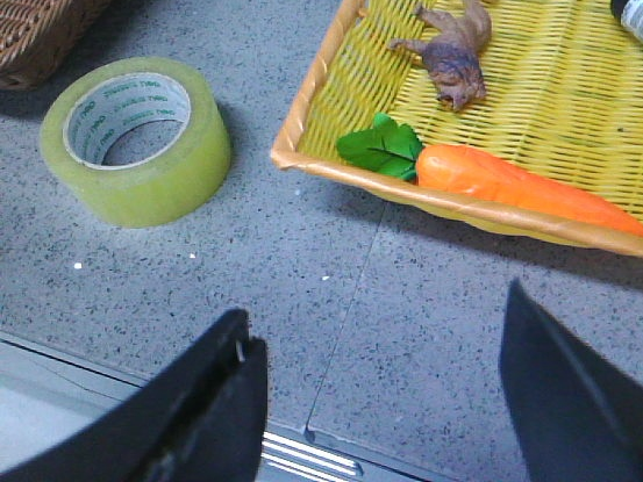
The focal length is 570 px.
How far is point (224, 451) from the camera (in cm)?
9.1
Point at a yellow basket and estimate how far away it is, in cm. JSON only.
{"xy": [583, 109], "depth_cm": 40.7}
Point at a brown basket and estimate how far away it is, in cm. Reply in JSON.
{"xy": [42, 18], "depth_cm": 39.8}
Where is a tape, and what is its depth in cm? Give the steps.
Position in the image: (122, 95)
Opposite edges: (103, 66), (166, 222)
Size in pixels = √((166 − 103)² + (222 − 66)²) = 168 px
True size ≈ 11.8 cm
Distance from the camera = focal length × true size / size in pixels = 570 × 11.8 / 168 = 40.0 cm
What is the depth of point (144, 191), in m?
0.35
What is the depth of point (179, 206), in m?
0.38
